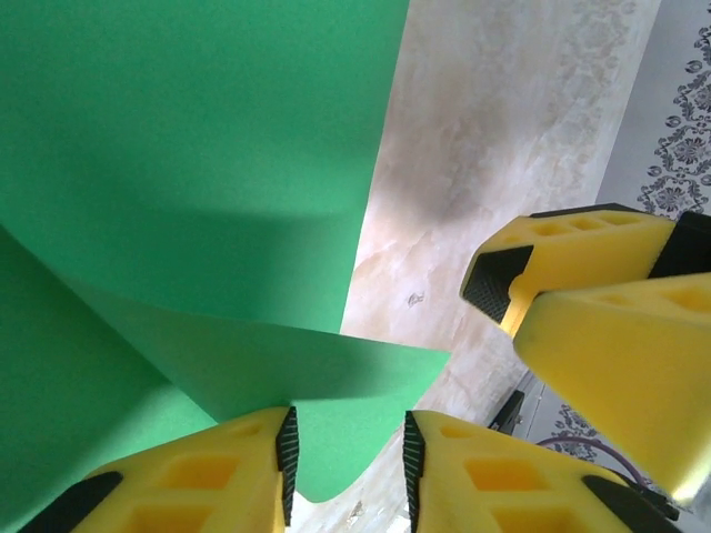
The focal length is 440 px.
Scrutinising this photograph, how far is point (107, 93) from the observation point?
0.221 feet

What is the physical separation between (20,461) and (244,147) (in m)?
0.07

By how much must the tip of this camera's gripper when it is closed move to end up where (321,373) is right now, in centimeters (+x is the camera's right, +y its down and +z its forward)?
(-0.7, -1.2, 0.0)

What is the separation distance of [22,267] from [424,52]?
0.390 ft

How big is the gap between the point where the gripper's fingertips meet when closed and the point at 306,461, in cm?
3.7

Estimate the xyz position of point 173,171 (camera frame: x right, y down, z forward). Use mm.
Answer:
(-32, -18, 81)

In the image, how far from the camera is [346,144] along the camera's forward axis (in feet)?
0.39

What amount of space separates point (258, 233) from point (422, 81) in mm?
76

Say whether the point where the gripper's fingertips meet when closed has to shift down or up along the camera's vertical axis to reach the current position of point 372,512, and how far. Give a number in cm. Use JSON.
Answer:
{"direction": "down", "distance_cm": 9.6}

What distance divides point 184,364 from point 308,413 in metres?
0.03

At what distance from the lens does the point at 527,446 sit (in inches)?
2.85

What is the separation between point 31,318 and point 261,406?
0.153ft

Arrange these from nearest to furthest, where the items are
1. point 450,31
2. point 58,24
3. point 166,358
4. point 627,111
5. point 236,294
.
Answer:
point 58,24 < point 166,358 < point 236,294 < point 450,31 < point 627,111

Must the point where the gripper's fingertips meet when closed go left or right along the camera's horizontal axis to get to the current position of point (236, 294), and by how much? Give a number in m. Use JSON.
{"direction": "left", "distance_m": 0.027}

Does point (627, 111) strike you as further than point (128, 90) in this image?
Yes

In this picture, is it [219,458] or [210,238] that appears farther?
[210,238]

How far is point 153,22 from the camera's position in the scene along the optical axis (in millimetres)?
69

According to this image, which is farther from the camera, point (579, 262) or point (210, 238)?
point (579, 262)

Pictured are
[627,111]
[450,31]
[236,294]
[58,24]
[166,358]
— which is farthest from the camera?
[627,111]

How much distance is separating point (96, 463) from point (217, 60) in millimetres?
83

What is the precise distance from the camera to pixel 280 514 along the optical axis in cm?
7.6

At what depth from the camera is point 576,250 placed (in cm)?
12.1

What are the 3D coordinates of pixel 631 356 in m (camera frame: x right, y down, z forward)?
(0.051, 0.016, 0.078)

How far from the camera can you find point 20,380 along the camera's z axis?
71mm

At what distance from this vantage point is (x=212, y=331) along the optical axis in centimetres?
8.0

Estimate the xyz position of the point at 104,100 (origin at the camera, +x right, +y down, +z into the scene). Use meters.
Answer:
(-0.038, -0.027, 0.068)

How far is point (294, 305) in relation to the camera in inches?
4.83
